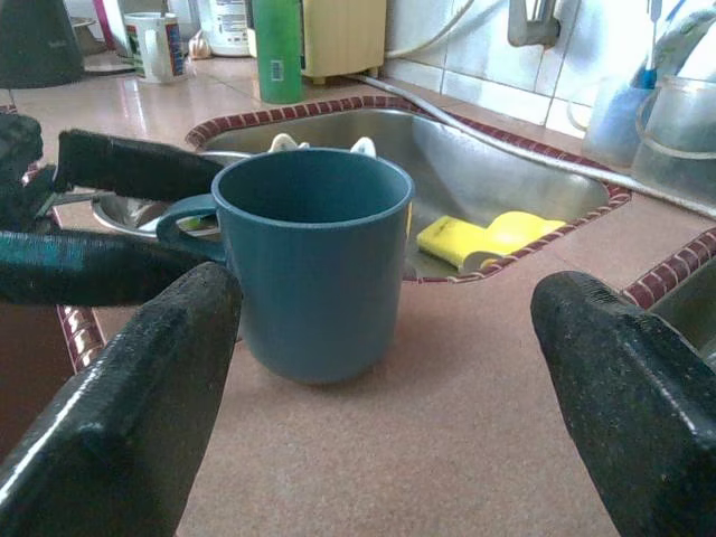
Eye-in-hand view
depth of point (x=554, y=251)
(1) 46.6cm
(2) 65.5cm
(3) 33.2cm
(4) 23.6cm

3

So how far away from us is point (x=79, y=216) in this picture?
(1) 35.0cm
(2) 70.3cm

1

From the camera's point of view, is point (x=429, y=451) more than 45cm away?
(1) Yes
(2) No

2

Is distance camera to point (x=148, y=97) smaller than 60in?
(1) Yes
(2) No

1

